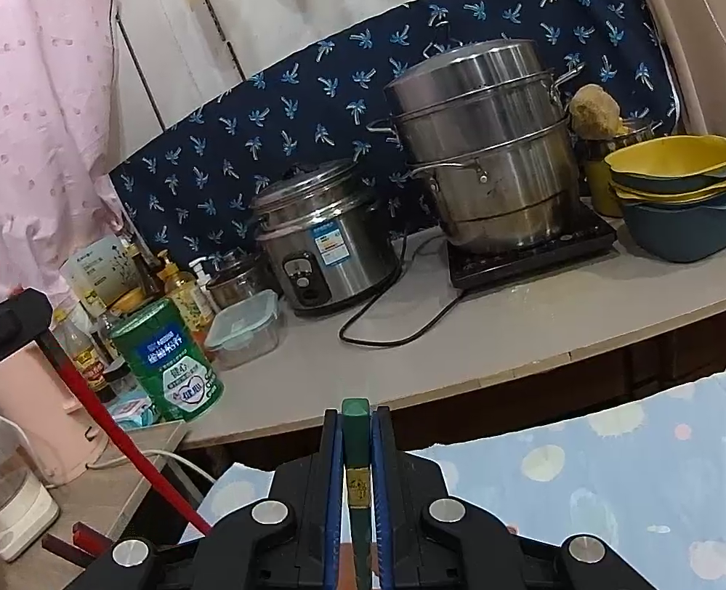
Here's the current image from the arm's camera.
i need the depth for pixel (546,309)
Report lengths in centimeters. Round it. About 59 cm.
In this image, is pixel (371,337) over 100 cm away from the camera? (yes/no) No.
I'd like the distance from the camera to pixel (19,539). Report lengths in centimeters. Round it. About 43 cm.
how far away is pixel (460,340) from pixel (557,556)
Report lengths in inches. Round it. About 22 in.
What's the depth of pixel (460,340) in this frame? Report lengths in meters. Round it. About 0.61 m.
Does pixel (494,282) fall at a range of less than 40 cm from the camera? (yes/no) No.
